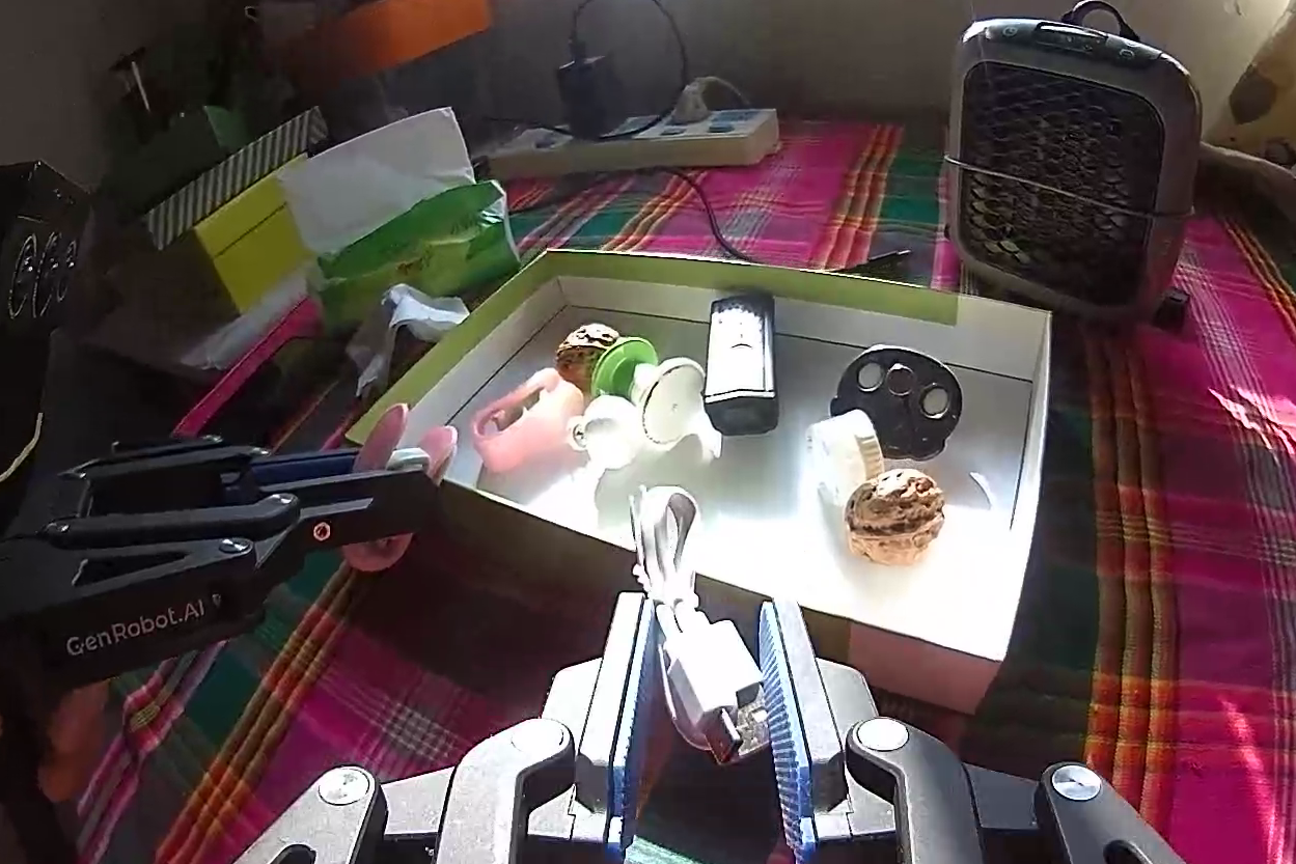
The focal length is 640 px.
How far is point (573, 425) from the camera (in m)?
0.23
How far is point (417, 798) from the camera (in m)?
0.07
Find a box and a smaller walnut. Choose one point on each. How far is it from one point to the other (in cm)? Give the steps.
Box: at (528, 527), depth ≈ 18.7 cm
Smaller walnut: at (898, 512), depth ≈ 17.4 cm
Difference in the image plane ≈ 10.7 cm
Depth difference = 18.7 - 17.4 = 1.3 cm
Distance = √(difference in the image plane² + depth difference²) = √(10.7² + 1.3²) = 10.8 cm
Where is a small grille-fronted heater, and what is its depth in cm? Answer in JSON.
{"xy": [1076, 129], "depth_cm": 20.1}
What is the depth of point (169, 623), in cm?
8.9
